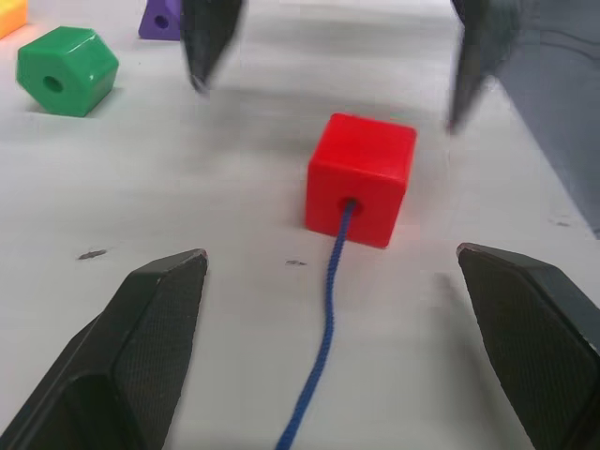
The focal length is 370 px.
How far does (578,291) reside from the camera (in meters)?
0.067

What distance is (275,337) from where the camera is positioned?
9.7 cm

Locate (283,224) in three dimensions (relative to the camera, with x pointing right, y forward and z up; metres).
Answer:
(-0.006, 0.125, 0.000)

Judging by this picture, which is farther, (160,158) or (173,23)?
(173,23)

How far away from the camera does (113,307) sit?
0.212 feet

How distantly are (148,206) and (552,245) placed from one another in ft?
0.463

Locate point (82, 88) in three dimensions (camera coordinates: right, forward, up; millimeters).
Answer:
(-93, 155, 58)

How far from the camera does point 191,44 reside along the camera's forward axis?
0.117 meters

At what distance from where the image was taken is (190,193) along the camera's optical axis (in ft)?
0.438

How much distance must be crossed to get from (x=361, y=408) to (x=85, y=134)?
15.3 centimetres

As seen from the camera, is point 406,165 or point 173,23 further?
point 173,23

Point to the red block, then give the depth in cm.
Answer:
(362,178), 10.3 cm

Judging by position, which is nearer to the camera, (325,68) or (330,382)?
(330,382)

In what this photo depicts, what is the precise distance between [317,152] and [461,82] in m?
0.045

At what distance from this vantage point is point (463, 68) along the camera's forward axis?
0.100m

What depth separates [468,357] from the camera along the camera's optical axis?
0.095 meters

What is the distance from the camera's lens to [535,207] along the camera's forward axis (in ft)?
0.456

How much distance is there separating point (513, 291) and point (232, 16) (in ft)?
0.395
